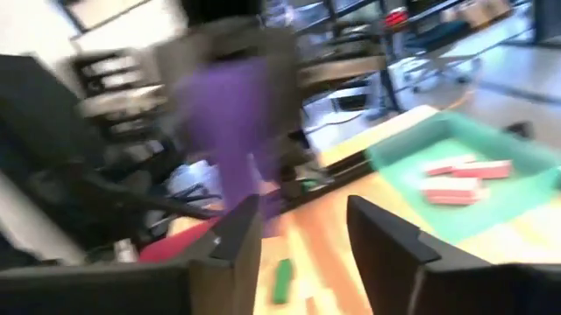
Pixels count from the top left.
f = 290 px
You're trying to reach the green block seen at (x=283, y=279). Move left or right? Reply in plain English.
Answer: The green block seen at (x=283, y=279) lies to the gripper's left.
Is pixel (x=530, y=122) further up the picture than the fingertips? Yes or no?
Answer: Yes.
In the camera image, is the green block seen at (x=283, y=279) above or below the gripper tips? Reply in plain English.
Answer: In the camera image, the green block seen at (x=283, y=279) is below the gripper tips.
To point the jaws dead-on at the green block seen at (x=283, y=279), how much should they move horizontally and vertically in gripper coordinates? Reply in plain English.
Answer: The alignment correction needed for the green block seen at (x=283, y=279) in the gripper's own frame is 1.6 cm left and 30.1 cm down.
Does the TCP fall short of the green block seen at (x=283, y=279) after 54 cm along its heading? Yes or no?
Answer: No
